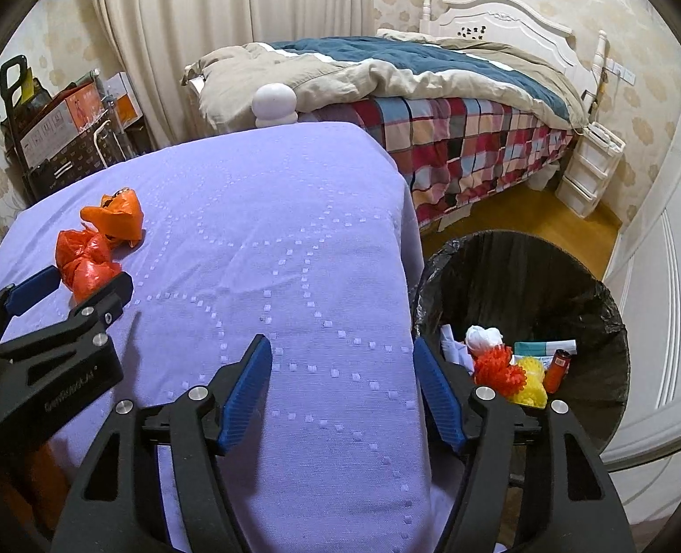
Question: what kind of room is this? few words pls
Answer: a bedroom

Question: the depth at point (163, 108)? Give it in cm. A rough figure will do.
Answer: 127 cm

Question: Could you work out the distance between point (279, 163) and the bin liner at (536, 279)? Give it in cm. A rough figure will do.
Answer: 32 cm

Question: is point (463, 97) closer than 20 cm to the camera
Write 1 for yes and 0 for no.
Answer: 0

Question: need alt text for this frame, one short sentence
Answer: Robot grippers over a purple cloth-covered table next to a lined trash bin, with a bed behind.

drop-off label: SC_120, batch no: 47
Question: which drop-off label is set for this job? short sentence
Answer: The drop-off label is SC_120.

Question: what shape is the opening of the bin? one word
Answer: Round

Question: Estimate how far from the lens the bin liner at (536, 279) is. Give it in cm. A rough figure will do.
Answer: 28 cm

